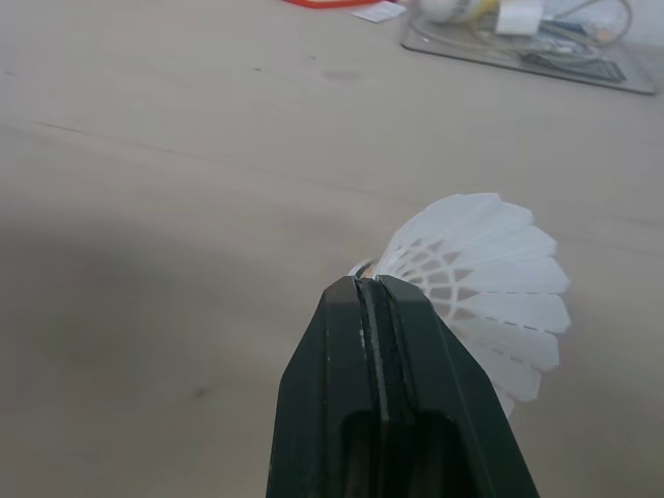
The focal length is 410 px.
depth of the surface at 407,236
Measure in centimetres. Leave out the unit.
13.6
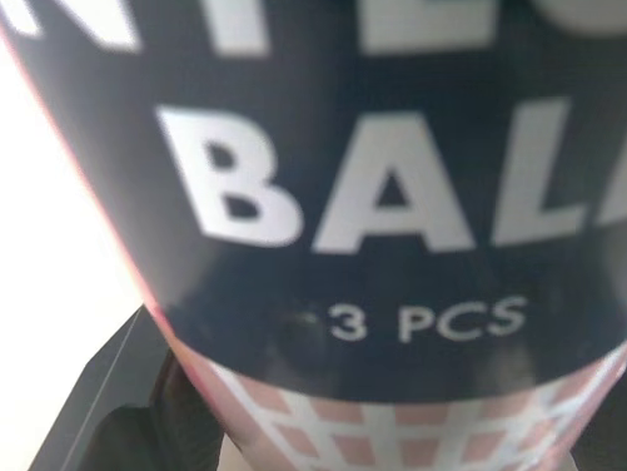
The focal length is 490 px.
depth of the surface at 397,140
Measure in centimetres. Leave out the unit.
3.6
